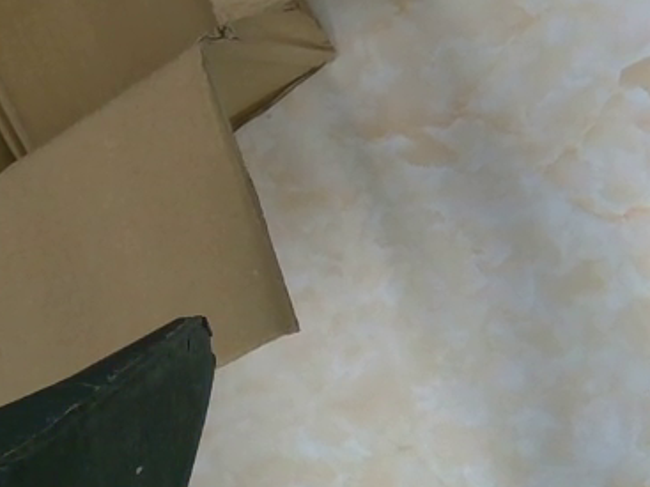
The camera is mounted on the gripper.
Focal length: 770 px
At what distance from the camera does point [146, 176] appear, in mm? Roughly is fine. 255 mm from the camera.
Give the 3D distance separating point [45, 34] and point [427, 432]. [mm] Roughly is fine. They're about 284 mm apart.
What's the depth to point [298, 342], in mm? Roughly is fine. Roughly 400 mm.
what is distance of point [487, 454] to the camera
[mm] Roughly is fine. About 367 mm.
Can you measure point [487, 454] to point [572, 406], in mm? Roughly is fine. About 50 mm, straight-line.
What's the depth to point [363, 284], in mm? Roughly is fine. Approximately 380 mm.
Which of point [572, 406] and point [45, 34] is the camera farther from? Point [45, 34] is the more distant one.
